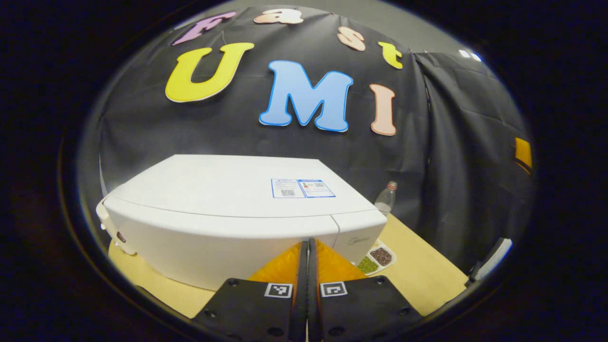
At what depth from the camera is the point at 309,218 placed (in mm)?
159

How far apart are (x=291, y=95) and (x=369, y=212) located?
501mm

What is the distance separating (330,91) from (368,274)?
717mm

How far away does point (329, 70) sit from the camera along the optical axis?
489 millimetres

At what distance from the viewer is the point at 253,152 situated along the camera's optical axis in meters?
0.503

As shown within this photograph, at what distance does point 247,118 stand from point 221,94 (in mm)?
149

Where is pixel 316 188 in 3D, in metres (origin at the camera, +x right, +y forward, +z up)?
(0.018, 0.232, -0.026)

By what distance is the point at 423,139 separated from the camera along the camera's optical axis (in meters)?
0.691

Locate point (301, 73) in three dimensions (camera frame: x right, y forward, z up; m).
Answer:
(-0.012, 0.461, 0.435)

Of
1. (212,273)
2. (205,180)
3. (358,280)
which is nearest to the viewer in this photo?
(358,280)

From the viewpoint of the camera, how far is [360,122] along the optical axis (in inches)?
23.08

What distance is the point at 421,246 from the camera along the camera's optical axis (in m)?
0.384

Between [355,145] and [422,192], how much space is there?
63.3cm

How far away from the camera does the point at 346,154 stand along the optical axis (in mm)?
607

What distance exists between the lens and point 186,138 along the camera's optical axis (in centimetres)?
39.5

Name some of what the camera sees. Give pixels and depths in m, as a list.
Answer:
- closed white microwave oven [237, 213]: 0.146 m

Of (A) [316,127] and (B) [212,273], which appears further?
(A) [316,127]

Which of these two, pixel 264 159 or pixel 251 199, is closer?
pixel 251 199
